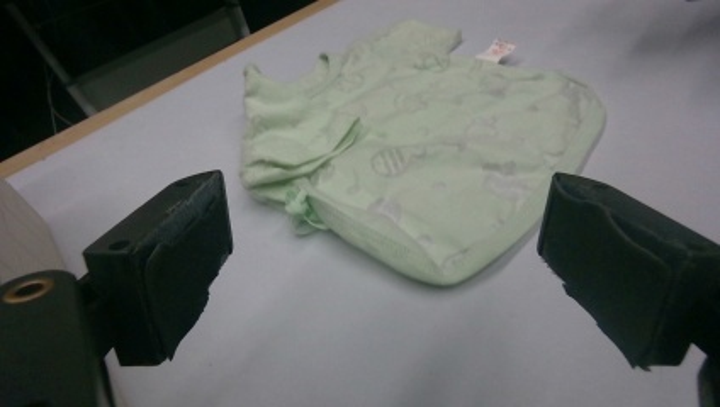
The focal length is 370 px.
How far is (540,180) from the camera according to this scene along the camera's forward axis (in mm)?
200

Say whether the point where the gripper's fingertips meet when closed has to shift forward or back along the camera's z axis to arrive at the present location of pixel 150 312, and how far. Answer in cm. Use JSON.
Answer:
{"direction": "back", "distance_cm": 4.6}

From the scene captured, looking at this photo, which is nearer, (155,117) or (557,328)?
(557,328)

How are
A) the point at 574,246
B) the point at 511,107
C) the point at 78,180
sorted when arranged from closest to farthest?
1. the point at 574,246
2. the point at 511,107
3. the point at 78,180

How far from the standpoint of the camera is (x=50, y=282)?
0.06 meters

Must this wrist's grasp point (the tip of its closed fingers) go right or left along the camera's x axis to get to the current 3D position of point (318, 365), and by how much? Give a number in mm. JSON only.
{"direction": "left", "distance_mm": 27}

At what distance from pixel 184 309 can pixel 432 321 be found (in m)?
0.11

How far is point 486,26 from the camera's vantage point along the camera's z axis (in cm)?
36.0

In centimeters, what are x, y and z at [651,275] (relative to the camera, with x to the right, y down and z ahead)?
(5.3, 1.3, 6.7)

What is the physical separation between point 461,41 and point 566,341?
0.29 m

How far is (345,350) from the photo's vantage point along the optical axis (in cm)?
15.3

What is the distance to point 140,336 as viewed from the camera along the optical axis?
2.60 inches

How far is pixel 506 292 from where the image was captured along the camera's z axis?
158 mm

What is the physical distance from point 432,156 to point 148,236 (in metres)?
0.18

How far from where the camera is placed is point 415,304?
16.2 centimetres

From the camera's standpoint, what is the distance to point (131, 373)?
0.16 meters

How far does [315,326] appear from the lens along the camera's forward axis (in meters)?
0.16

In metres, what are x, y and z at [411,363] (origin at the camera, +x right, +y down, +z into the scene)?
(0.020, 0.063, 0.144)

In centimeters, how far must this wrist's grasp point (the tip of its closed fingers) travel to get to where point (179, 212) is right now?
5.9

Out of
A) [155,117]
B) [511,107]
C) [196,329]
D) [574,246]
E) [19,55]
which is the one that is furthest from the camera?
[19,55]

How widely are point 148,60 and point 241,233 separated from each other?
65.30 inches

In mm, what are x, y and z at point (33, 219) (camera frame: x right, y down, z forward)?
(-200, 10, 224)

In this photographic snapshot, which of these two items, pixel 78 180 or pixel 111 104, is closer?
pixel 78 180

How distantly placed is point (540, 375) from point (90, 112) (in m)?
1.71

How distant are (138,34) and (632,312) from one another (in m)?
1.85

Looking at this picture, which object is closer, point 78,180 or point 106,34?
point 78,180

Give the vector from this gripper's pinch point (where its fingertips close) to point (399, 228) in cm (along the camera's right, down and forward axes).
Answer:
(1.1, 1.1, 8.0)
